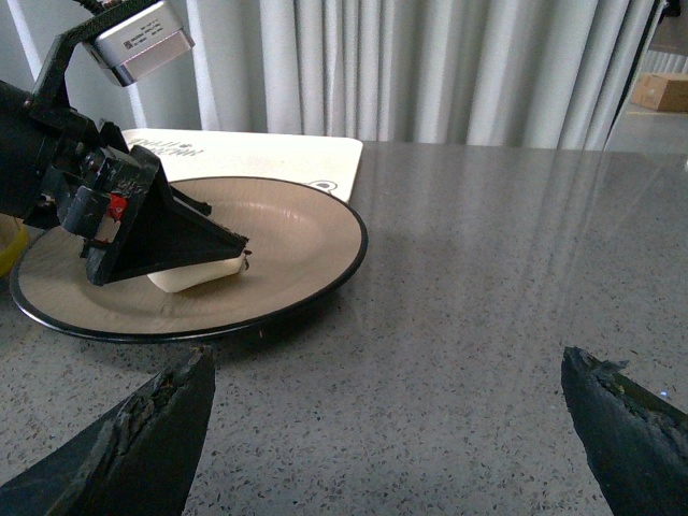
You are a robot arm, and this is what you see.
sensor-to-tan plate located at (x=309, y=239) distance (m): 0.327
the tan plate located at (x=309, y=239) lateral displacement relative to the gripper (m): left: 0.036
